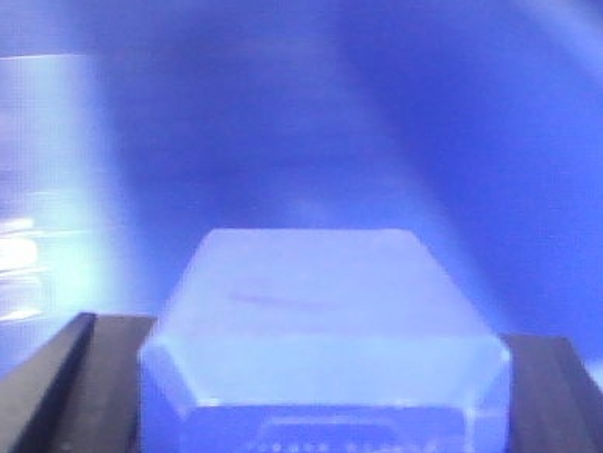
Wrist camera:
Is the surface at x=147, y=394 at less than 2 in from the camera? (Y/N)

N

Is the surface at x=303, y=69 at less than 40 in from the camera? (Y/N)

Y

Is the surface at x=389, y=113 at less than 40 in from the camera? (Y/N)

Y

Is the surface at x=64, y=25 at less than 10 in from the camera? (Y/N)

N

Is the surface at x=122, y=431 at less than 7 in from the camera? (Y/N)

Y

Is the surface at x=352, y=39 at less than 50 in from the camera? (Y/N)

Y

